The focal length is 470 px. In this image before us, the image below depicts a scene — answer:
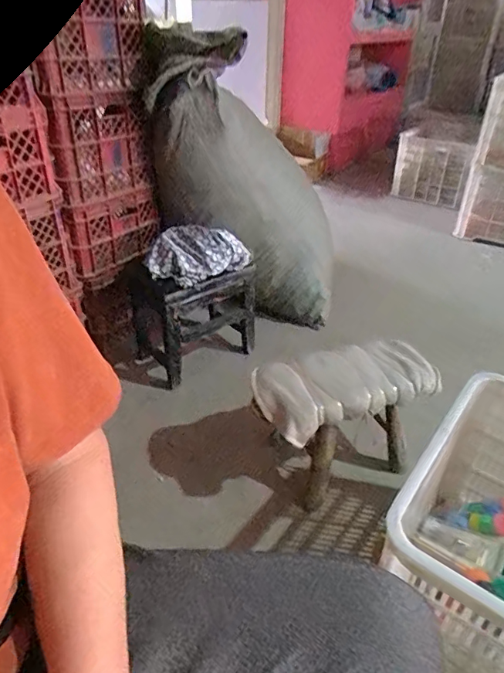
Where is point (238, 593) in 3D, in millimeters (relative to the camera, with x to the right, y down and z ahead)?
(-11, 208, 384)

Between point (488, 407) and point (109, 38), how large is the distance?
111.7cm

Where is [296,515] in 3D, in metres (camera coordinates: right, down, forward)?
(0.092, 0.366, 0.969)

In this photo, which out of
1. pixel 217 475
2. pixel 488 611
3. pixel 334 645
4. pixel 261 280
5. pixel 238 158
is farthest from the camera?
pixel 261 280

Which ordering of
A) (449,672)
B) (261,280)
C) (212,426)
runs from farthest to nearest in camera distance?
(261,280), (212,426), (449,672)

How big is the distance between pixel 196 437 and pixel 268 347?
43.3 centimetres

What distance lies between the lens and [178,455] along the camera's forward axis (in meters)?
1.063

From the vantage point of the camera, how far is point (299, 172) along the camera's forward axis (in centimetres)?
153.9

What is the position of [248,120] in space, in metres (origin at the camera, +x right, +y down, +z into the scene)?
(-0.010, -0.579, 1.272)

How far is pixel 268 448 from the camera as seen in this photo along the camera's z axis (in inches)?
42.93

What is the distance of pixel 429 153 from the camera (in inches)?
97.93

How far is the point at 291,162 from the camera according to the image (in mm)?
1486

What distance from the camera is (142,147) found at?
1227 mm

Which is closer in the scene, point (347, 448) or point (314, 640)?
point (314, 640)

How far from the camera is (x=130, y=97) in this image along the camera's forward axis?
1160 mm

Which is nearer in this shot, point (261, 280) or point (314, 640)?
point (314, 640)

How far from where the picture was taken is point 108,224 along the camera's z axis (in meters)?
1.253

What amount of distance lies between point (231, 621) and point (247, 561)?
0.168 feet

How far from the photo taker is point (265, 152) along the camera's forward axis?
136.0 cm

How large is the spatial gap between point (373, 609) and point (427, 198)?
8.196ft

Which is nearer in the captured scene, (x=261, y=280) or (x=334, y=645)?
(x=334, y=645)

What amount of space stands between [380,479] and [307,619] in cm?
75.5

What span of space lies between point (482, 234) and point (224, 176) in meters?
1.462
